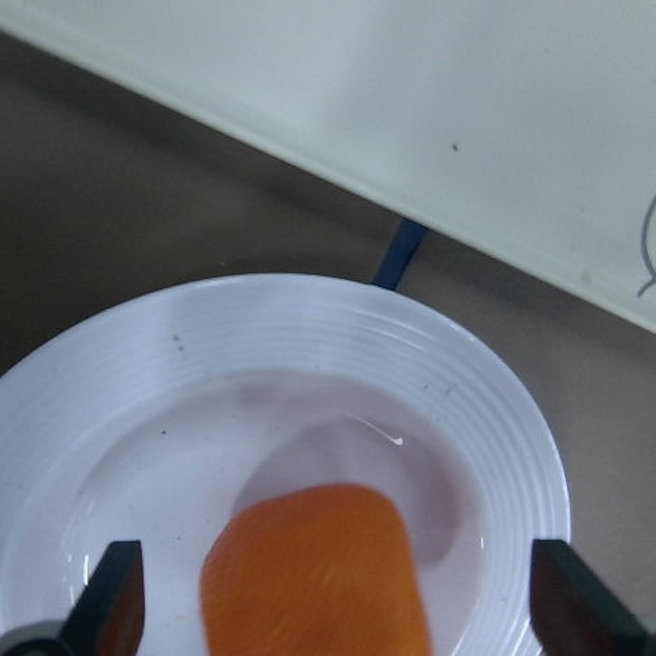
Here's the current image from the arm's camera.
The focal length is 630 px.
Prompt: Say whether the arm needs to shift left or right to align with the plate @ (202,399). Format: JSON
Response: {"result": "left"}

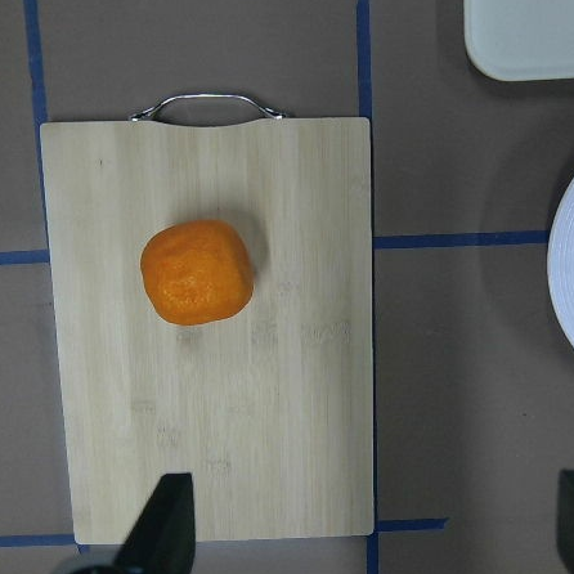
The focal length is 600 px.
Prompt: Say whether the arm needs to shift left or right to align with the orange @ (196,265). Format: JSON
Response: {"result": "left"}

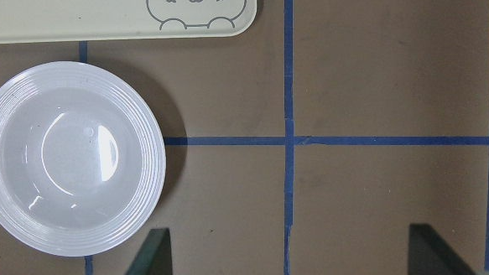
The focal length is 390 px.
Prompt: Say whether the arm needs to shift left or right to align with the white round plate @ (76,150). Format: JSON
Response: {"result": "left"}

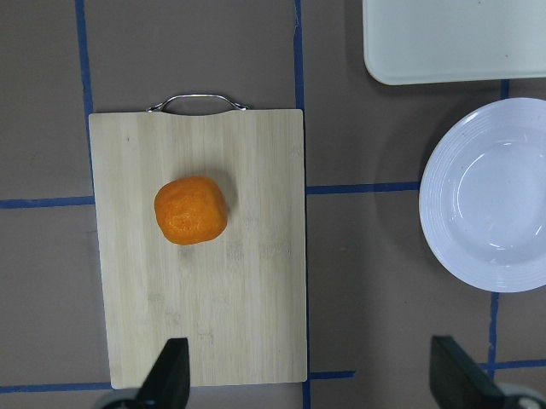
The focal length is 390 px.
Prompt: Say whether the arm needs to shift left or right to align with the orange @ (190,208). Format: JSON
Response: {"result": "left"}

